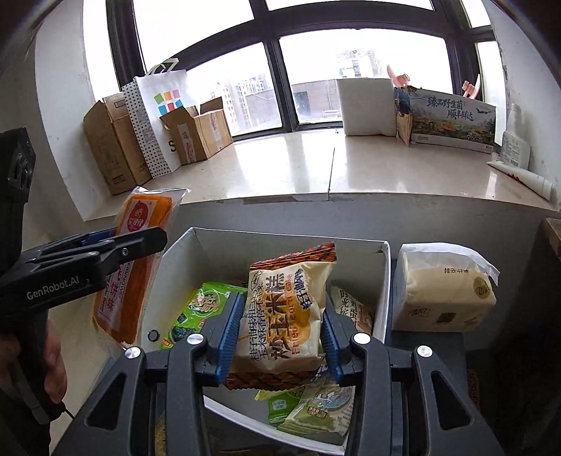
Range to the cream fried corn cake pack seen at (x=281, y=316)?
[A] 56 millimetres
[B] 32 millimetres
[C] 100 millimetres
C
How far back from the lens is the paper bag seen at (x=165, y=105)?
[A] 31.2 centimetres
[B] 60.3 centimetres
B
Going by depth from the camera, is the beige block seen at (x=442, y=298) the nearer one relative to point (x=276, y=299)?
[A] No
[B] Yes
A
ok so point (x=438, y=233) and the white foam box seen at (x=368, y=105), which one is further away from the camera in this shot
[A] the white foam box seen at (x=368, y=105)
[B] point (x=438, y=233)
A
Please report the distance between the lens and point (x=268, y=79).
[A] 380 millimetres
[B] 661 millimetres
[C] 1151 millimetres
B
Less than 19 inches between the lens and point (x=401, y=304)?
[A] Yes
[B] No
A
